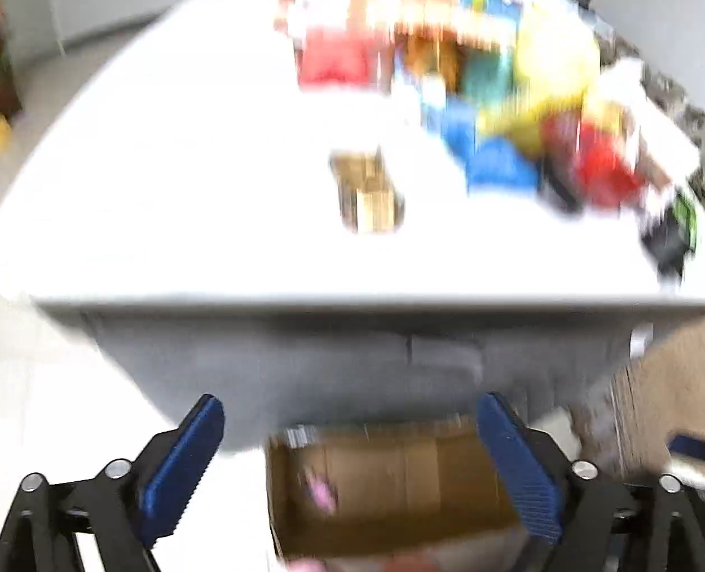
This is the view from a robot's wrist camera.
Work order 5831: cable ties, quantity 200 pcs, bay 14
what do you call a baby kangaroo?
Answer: A baby kangaroo is called a joey.
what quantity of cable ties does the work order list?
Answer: The work order lists 200 pcs of cable ties.
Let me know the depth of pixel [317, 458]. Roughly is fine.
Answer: 73 cm
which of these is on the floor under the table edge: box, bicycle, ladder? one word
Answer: Box
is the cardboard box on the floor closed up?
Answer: No, it's open at the top.
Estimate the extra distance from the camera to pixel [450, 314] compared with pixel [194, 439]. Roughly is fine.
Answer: 10 cm
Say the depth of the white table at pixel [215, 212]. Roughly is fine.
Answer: 16 cm
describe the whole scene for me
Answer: A gripper with blue pads on its two fingers faces the edge of a white tabletop. A small brown and gold item sits alone on the table, with a pile of colorful packages behind it. Below, an open cardboard box on the floor has something pink in it, and the image is quite blurry.
